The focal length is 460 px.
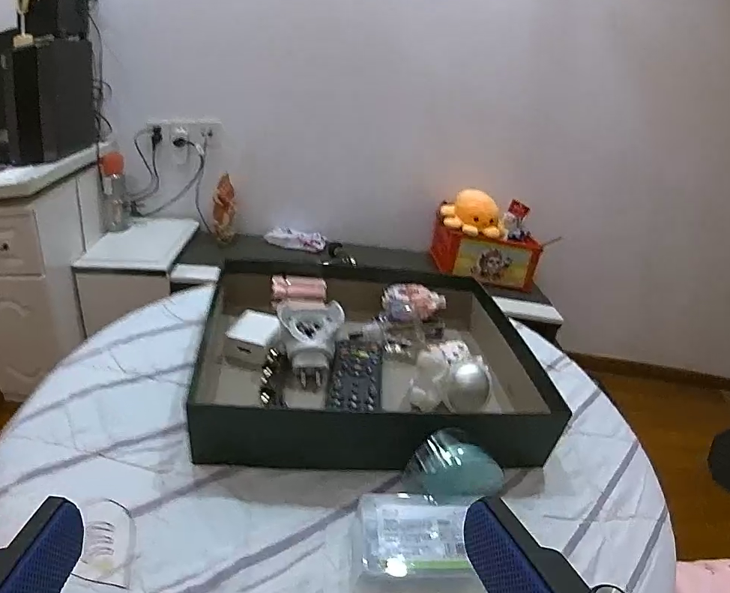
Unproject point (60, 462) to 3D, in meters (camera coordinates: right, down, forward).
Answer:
(-0.207, 0.111, 0.251)

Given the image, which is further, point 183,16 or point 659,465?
point 659,465

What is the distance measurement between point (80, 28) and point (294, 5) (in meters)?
0.655

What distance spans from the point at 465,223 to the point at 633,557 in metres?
1.210

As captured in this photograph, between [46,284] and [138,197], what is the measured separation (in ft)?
1.778

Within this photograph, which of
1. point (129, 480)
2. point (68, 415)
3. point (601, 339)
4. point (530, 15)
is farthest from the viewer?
point (601, 339)

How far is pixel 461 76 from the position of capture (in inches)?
54.54

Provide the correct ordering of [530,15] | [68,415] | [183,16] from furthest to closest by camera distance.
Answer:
[530,15]
[183,16]
[68,415]

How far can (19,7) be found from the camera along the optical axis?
83.2 cm

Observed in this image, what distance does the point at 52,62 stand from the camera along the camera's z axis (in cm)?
94.6

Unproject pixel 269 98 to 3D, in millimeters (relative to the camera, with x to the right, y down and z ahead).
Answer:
(-274, -640, 1363)

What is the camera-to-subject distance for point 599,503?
1.019 ft

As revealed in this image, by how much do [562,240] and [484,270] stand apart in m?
0.467

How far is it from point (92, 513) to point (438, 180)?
1475 millimetres

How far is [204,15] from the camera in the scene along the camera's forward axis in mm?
1209

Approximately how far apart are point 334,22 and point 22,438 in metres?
1.413

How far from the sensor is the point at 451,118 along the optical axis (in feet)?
4.740

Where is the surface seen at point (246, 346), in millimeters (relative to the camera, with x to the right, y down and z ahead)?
(-103, 43, 393)

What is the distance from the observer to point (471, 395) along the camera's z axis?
14.19 inches

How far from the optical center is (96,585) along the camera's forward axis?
0.185 m

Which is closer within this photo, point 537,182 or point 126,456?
point 126,456

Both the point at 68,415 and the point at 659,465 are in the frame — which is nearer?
the point at 68,415

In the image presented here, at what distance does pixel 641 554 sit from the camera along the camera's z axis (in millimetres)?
267
